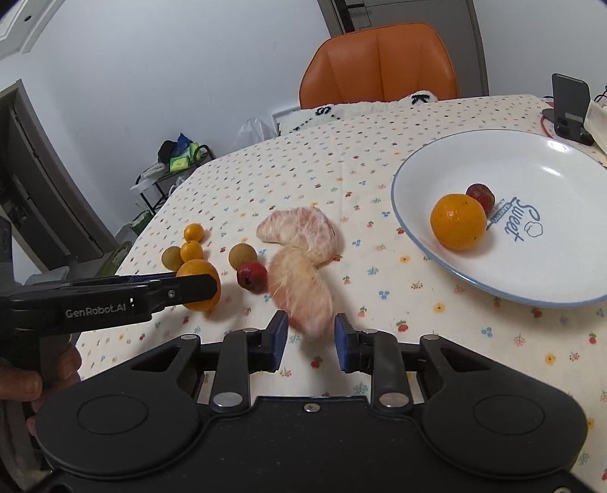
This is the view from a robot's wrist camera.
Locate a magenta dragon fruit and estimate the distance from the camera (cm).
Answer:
I'd need a view that shows the magenta dragon fruit, and this one doesn't.
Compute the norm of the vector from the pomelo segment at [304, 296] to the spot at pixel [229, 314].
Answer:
Roughly 9.2 cm.
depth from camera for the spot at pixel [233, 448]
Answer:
About 4.2 cm from the camera.
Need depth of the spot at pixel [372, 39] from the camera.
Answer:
It's 64.9 cm away.
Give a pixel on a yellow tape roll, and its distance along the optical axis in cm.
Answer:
There isn't a yellow tape roll in this view.
